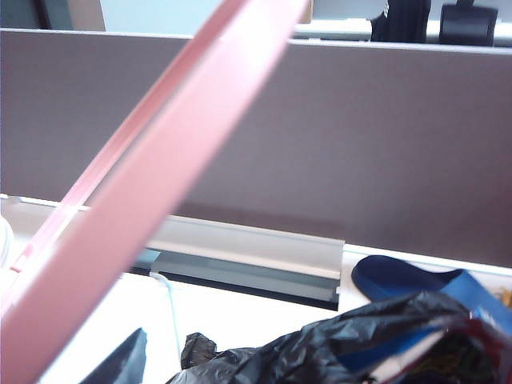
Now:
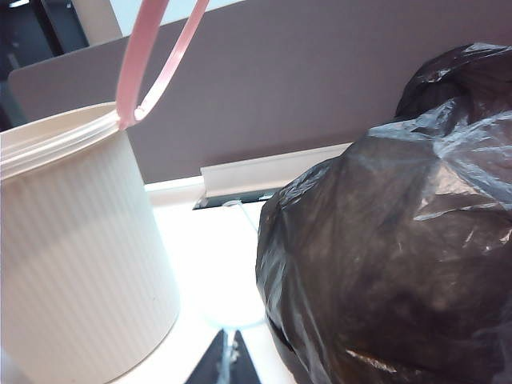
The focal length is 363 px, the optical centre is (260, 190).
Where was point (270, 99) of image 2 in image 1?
[240, 162]
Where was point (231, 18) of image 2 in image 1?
hidden
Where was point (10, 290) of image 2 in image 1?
out of view
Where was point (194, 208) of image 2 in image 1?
hidden
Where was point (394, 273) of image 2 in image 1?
out of view
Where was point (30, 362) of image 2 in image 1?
out of view
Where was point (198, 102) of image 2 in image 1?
hidden
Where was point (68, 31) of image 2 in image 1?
out of view
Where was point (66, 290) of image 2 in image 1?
out of view
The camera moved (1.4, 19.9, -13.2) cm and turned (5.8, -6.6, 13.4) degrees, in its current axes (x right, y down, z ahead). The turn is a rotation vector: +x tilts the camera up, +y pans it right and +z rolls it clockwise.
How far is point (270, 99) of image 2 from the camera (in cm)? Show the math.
In image 1: (240, 162)
Lens distortion: small
Corrected for the turn = (240, 162) rotated by (-5.8, 6.6, -13.4) degrees = (280, 199)
Shift in y = 199 − 99 = 100 px
Pixels from centre = 199 − 190 = 9 px
Depth = (focal length × move down − pixels from centre × move ahead) / shift = (363 × 19.9 − 9 × (-13.2)) / 100 = (7223.7 − (-118.8)) / 100 = 7342.5 / 100 = 73.4 cm
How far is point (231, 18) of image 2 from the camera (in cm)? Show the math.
In image 1: hidden, so can't triangulate
Estimated depth ≈ 67.4 cm
